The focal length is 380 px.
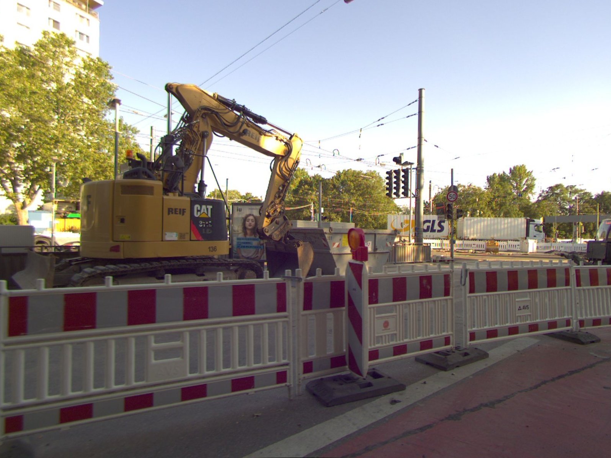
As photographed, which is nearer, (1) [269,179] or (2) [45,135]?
(1) [269,179]

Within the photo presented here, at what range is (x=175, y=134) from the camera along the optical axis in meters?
7.77

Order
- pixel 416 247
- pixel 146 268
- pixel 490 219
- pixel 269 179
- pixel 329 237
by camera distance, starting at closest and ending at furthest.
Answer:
1. pixel 146 268
2. pixel 269 179
3. pixel 329 237
4. pixel 416 247
5. pixel 490 219

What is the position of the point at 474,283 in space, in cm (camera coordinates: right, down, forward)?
(209, 65, 468)

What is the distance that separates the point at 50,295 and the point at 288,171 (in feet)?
19.9

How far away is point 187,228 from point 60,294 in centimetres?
292

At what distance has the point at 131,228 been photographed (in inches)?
263

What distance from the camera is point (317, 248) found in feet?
36.9

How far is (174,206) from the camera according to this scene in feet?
23.0

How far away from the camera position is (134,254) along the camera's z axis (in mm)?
7310

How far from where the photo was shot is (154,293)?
771 cm

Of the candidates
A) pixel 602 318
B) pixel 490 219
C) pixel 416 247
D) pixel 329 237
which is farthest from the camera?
pixel 490 219

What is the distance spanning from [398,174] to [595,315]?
1403cm

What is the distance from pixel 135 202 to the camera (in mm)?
6617

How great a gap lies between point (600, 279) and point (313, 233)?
267 inches

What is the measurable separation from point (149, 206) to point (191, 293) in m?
1.88

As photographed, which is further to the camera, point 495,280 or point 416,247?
point 416,247

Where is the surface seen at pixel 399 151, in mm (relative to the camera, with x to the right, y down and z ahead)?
(4802, -3812, 19343)

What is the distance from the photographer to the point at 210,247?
7.59 m

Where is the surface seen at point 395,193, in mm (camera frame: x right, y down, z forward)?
(4622, -1736, 19320)

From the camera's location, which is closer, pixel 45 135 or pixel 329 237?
pixel 329 237

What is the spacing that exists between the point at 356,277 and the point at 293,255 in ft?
23.9

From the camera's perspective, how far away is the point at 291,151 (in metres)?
10.3
